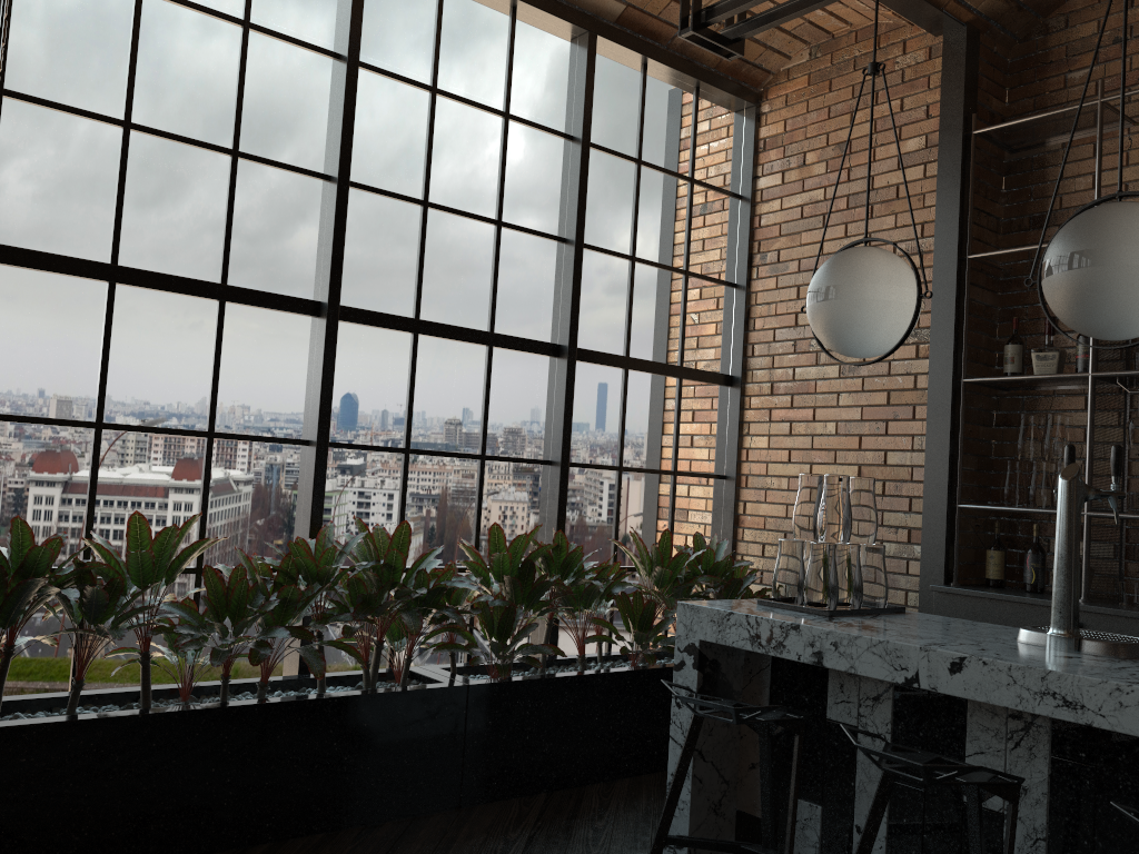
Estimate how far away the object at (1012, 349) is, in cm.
451.2
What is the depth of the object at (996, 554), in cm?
446.7
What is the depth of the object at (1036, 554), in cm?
429.8
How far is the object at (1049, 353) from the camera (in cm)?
434.4
